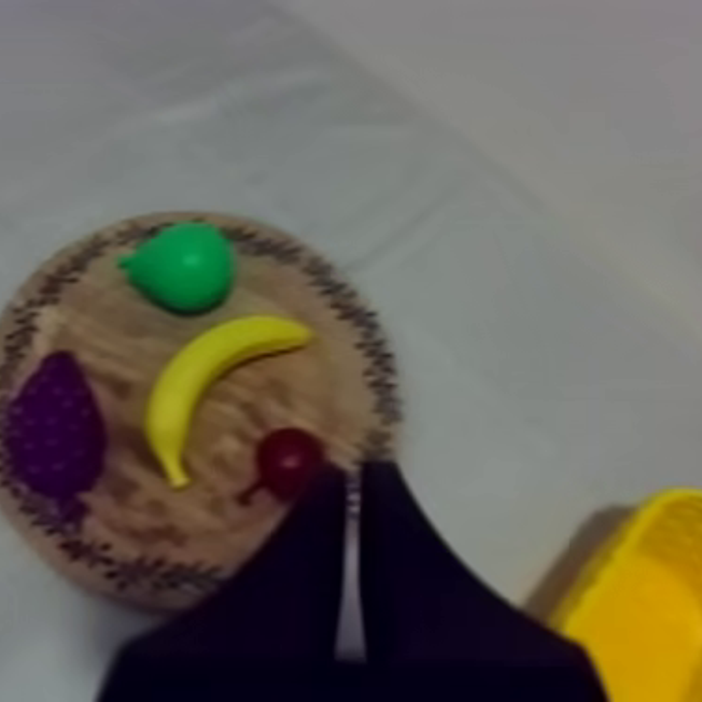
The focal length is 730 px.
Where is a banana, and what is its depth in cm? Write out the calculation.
Position in the image: (249, 336)
Edge pixels: (153, 452), (269, 315)
Size in pixels = √((269 − 153)² + (452 − 315)²) = 180 px
Real size ≈ 12.5 cm
Distance from the camera = focal length × real size / size in pixels = 730 × 12.5 / 180 = 50.7 cm
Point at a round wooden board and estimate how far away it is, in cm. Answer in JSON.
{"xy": [157, 542], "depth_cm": 44.7}
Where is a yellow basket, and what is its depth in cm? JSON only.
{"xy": [684, 607], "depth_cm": 50.6}
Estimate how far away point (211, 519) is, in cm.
46.5
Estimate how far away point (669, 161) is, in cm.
55.9
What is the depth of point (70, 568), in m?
0.420
